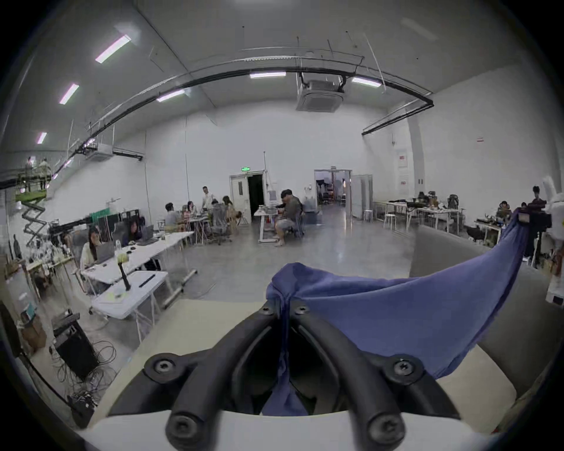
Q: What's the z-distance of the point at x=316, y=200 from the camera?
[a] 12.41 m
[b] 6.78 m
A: b
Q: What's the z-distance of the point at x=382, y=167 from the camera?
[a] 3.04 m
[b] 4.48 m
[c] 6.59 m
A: c
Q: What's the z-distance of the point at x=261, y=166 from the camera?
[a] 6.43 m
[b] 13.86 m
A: a
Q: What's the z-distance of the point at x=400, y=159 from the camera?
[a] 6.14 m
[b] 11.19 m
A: a
